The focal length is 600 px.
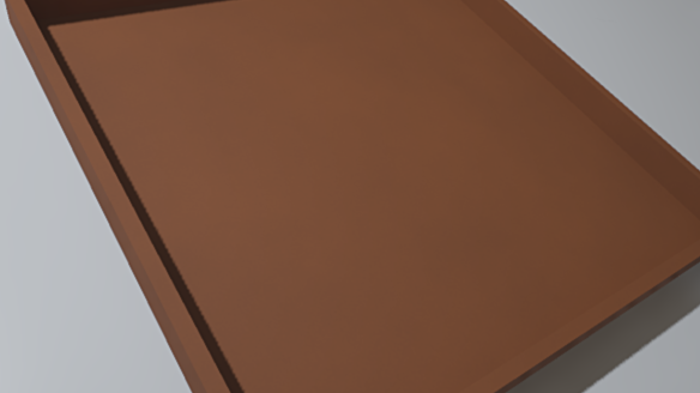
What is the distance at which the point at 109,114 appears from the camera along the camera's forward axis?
21.5 centimetres

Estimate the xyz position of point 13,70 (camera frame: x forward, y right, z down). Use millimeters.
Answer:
(223, -123, -46)

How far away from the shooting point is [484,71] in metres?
0.28

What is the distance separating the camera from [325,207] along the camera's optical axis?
0.21m

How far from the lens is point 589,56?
1.051 ft

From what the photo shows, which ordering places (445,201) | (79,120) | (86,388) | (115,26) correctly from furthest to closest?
(115,26) → (445,201) → (79,120) → (86,388)

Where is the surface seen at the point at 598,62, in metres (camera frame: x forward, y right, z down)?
(0.318, 0.132, -0.071)

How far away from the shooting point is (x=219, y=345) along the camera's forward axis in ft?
0.55

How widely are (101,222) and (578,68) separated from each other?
214 millimetres

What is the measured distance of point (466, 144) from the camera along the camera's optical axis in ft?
0.81

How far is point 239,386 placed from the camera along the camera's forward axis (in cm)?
16.2

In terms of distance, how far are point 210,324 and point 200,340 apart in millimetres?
19

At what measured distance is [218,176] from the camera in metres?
0.21

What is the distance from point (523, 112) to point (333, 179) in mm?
103

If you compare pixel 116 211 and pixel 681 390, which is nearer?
pixel 116 211

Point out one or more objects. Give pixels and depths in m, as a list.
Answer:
- tray (361, 188): 0.218 m

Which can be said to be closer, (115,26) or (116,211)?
(116,211)

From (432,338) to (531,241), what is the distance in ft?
0.20
